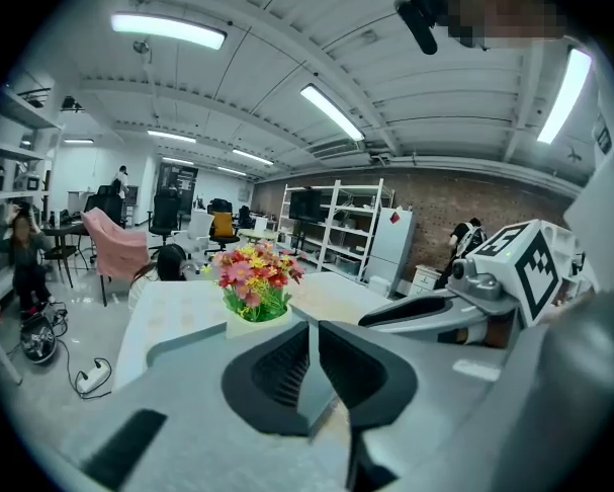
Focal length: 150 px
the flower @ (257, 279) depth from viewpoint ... 0.21 m
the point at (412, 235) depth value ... 2.44 m
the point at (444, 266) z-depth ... 2.11 m
